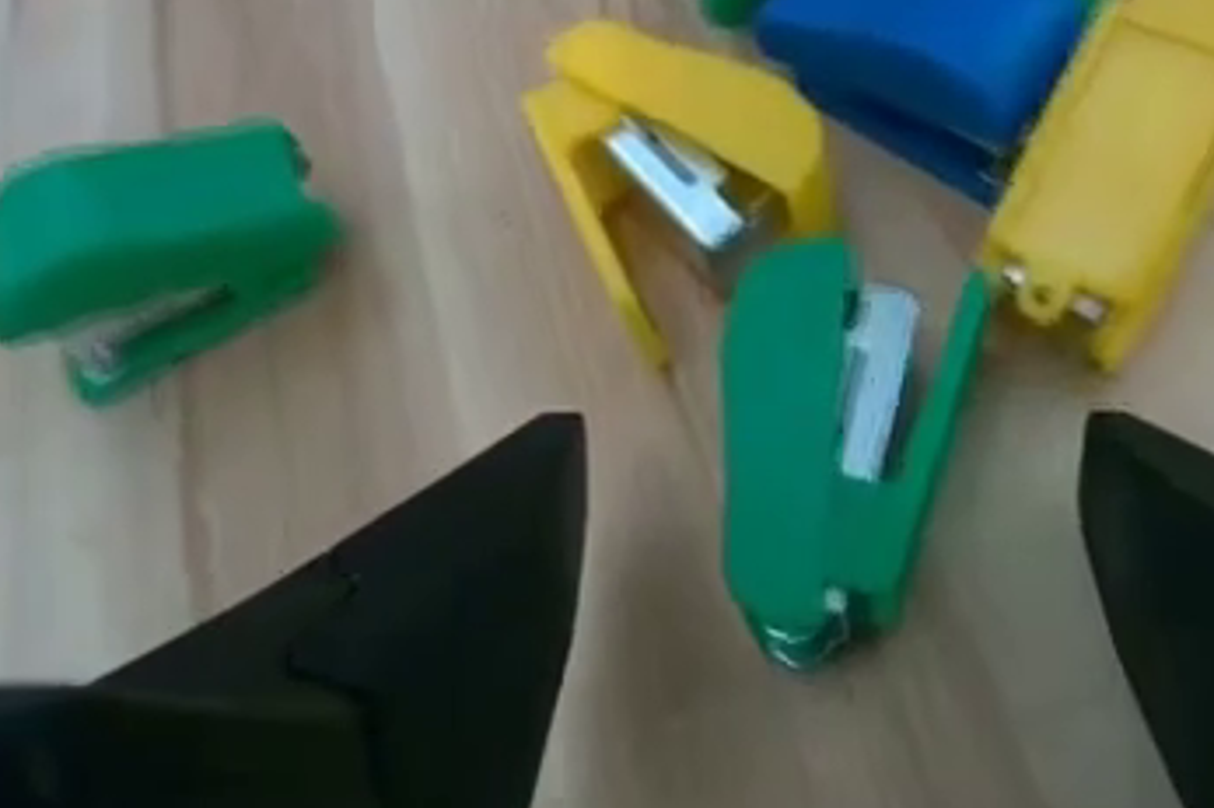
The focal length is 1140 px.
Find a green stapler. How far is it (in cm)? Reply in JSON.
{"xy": [816, 445], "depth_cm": 10.3}
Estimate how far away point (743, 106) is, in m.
0.125
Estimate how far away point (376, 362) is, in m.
0.137
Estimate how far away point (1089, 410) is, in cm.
11.7
